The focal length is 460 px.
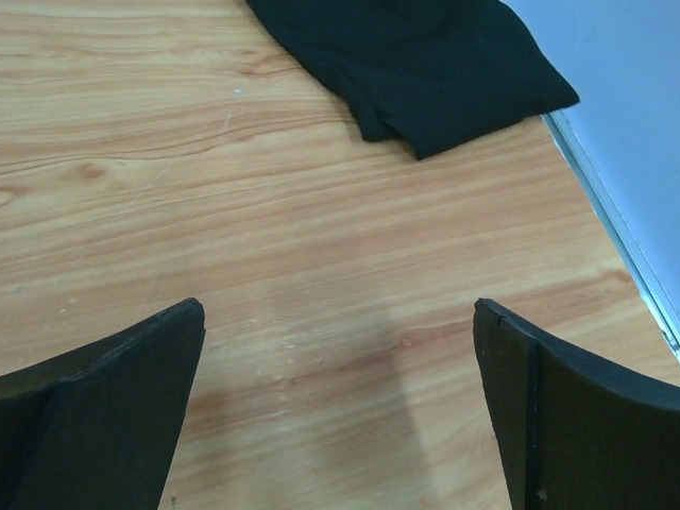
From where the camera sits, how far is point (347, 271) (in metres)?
0.21

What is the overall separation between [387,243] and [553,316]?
94 mm

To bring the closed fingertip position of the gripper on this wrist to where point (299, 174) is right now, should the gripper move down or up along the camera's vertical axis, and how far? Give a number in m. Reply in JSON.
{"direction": "up", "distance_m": 0.059}

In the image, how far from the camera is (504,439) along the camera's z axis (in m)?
0.12

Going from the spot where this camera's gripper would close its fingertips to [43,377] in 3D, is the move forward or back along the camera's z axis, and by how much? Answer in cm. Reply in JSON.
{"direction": "back", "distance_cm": 6.4}

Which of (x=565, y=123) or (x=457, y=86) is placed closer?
(x=457, y=86)

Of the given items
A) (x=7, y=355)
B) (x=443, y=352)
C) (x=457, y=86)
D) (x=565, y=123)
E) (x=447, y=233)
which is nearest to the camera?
(x=7, y=355)

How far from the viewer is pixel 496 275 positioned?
9.20 inches

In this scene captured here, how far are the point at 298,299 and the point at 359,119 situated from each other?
105mm

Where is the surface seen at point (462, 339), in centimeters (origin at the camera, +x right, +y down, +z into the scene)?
(5.8, 4.0, 21.4)

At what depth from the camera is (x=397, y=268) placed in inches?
8.74

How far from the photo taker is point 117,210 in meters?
0.20

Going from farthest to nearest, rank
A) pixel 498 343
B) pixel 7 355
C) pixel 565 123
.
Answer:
1. pixel 565 123
2. pixel 7 355
3. pixel 498 343

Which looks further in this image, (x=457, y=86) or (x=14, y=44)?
(x=457, y=86)

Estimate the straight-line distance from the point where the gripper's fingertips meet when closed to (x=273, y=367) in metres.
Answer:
0.06

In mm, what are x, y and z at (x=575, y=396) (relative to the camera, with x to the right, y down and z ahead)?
(42, 25, 79)

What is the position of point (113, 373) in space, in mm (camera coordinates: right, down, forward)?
(-47, 25, 96)

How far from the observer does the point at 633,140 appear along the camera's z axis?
12.06 inches

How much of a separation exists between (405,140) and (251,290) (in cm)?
11.7

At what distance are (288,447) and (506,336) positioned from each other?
103mm

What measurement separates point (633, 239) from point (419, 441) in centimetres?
23.4

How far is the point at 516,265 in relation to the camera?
0.24m

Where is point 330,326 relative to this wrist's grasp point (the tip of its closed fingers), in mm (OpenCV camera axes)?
(-3, 13, 53)

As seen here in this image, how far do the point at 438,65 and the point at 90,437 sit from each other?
0.835 ft

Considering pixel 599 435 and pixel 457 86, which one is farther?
pixel 457 86

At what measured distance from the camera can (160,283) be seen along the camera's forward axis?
0.633ft

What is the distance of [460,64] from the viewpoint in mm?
271
